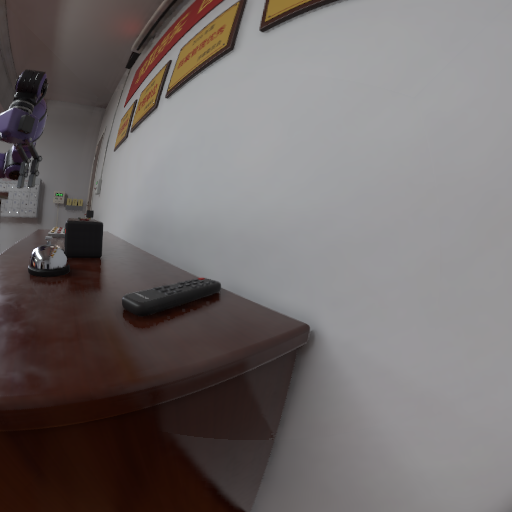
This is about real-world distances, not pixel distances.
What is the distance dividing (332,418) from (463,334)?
215mm

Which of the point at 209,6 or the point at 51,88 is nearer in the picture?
the point at 209,6

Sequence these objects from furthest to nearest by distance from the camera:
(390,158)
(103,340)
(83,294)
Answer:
(83,294), (390,158), (103,340)

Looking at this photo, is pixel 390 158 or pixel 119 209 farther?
pixel 119 209

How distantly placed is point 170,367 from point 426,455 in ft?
1.10

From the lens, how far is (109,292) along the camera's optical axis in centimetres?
28.8

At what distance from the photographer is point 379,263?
244 millimetres

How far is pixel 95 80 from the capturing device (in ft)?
6.87

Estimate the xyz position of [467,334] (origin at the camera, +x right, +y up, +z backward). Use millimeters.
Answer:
(222, -82, -165)

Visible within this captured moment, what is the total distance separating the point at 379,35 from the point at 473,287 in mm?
365

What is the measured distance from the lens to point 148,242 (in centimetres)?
73.8

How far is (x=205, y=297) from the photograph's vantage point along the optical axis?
343 millimetres

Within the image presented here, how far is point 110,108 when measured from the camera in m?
2.34

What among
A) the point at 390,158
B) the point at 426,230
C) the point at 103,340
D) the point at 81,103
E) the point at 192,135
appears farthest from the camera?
the point at 81,103

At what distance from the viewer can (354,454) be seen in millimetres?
238

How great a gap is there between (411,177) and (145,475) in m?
0.44

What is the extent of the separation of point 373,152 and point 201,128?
43.5 cm

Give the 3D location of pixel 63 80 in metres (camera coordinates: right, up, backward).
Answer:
(-2.757, 2.513, -1.850)

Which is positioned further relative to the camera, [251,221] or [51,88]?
[51,88]

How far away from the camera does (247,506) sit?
34.5cm

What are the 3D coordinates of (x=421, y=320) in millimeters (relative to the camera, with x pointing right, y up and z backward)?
(181, -70, -205)

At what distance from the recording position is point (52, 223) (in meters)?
2.84

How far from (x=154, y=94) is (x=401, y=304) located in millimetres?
1142
